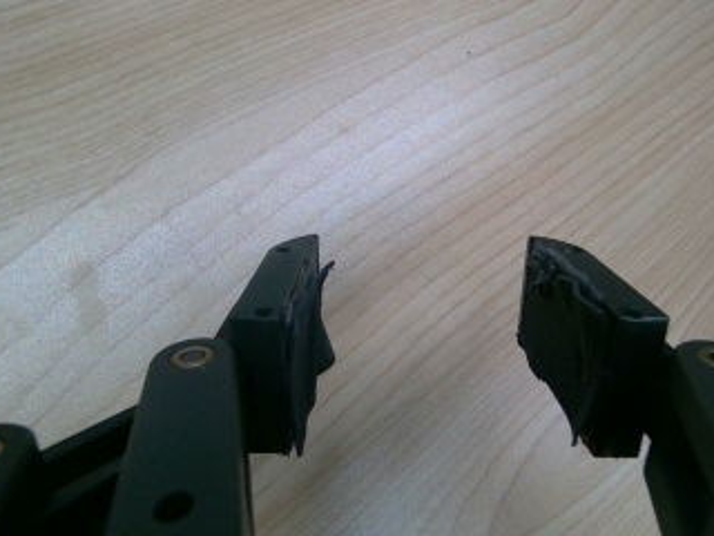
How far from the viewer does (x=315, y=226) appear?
0.132 m

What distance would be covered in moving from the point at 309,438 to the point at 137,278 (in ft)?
0.187

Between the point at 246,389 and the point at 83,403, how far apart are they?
0.057m

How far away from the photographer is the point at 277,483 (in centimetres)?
11.7

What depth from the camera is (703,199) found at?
17.1cm

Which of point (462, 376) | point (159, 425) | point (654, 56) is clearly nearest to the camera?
point (159, 425)

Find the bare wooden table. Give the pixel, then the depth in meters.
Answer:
(128, 168), 0.122 meters

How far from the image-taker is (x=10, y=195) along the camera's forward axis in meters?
0.114

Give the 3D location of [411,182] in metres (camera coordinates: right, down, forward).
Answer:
(0.016, -0.025, 0.141)

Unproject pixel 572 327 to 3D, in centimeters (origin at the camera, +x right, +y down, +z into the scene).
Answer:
(3.6, 1.0, 7.9)

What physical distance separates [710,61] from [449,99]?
12.1 cm

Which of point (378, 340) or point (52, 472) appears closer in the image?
point (52, 472)

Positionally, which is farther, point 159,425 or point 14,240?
point 14,240

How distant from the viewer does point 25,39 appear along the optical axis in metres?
0.122

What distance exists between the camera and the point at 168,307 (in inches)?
4.65

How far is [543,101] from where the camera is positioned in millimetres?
160

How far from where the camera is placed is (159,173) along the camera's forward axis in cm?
12.4

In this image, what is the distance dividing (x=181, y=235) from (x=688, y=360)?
0.108 meters
